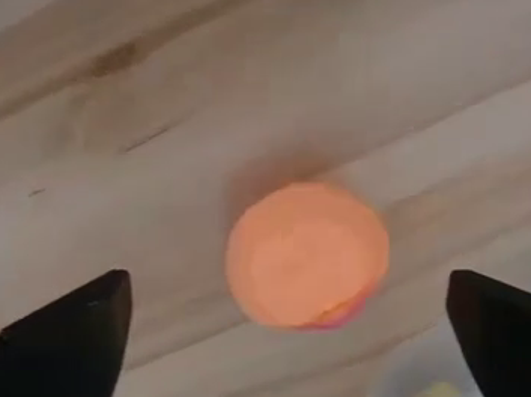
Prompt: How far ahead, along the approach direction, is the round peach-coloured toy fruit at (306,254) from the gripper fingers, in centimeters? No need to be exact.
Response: Around 4 centimeters

